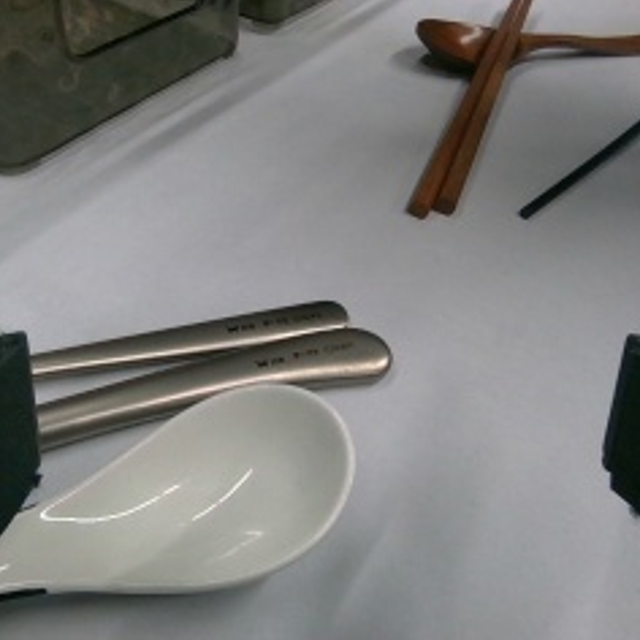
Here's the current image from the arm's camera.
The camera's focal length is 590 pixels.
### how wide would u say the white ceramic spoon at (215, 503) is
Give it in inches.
Approx. 1.3 inches.

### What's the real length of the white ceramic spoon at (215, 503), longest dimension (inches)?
Approx. 2.8 inches.

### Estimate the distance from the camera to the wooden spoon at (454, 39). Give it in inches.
Approx. 11.8 inches.

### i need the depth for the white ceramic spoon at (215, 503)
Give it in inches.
Approx. 5.1 inches.

